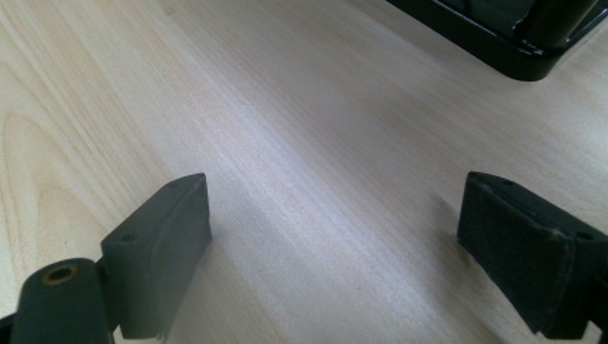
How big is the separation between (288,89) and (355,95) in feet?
0.090

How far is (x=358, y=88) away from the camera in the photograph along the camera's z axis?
132 mm

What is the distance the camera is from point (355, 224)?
10.4cm

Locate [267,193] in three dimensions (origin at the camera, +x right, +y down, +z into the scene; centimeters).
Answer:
(-1.2, 0.7, 11.0)

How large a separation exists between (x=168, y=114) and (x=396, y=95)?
0.092 m

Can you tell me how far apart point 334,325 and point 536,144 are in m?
0.097

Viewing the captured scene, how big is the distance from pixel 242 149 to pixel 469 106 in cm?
9.0

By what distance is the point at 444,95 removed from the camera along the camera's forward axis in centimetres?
12.9

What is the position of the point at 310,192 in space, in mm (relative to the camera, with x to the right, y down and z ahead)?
(2, 7, 110)

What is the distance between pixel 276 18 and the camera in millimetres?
155

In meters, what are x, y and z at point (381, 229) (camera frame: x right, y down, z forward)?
(0.025, 0.018, 0.103)

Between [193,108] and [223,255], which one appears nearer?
[223,255]

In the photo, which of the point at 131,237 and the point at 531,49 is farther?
the point at 531,49

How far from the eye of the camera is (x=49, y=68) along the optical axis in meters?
0.141

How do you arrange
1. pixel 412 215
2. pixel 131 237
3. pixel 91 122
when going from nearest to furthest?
1. pixel 131 237
2. pixel 412 215
3. pixel 91 122

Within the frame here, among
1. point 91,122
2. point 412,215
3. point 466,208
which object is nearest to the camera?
point 466,208

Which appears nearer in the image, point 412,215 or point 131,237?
point 131,237

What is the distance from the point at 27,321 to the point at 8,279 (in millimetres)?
69

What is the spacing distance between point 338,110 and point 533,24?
0.260ft

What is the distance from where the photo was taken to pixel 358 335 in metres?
0.089

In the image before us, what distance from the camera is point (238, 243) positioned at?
0.334 ft

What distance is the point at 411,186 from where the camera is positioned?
11.0 centimetres

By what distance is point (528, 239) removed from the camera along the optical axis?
65mm
